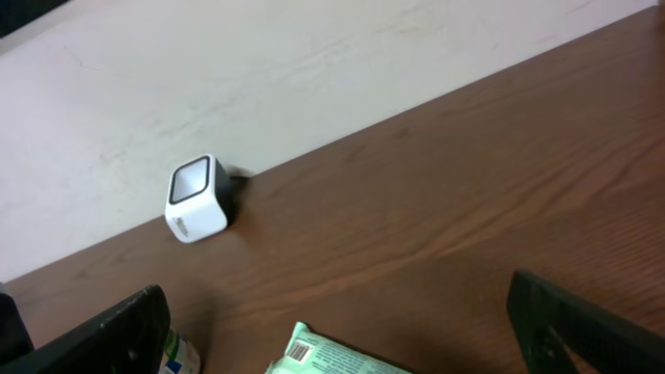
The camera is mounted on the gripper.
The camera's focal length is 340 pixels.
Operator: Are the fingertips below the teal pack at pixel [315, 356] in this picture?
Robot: no
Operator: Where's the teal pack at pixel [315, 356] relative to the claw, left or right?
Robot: left
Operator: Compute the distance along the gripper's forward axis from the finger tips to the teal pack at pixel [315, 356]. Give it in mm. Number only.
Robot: 102
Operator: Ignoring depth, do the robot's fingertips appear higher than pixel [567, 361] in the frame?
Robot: yes
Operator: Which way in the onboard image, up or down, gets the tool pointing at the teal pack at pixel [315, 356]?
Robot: down
